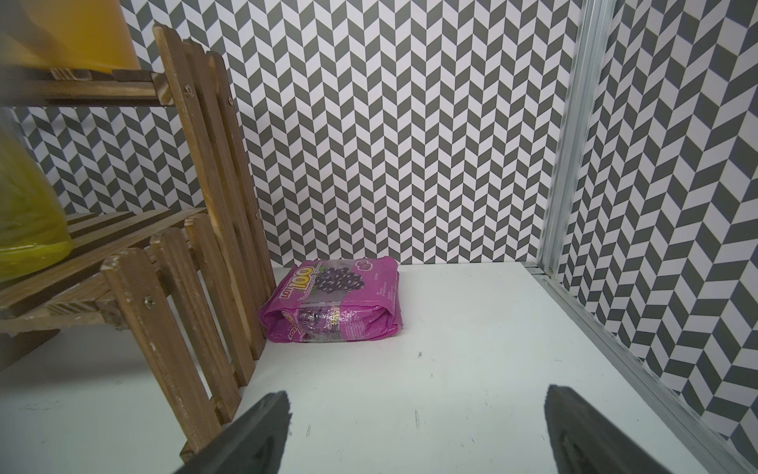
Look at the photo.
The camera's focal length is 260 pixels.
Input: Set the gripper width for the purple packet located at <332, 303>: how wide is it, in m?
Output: ~0.167 meters
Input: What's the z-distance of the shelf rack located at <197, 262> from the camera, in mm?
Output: ~221 millimeters
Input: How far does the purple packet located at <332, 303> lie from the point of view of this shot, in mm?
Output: ~320 millimeters
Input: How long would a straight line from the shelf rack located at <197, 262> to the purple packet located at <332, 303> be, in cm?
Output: ~14.3 centimeters
